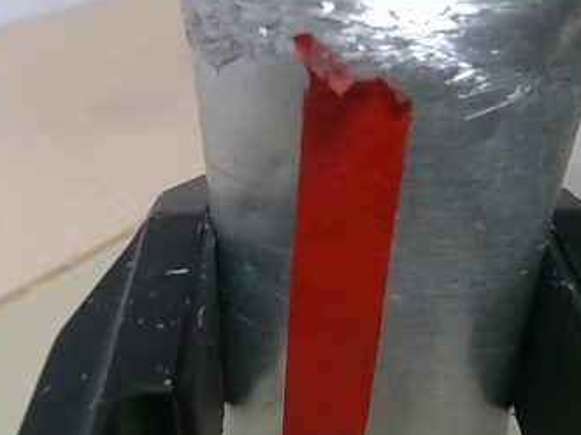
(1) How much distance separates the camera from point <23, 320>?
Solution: ~10.6 inches
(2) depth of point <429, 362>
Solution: ~2.9 inches
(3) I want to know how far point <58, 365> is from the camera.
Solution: ~2.5 inches
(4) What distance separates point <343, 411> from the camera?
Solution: ~3.0 inches
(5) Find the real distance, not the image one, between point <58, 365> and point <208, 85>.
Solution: ~1.2 inches
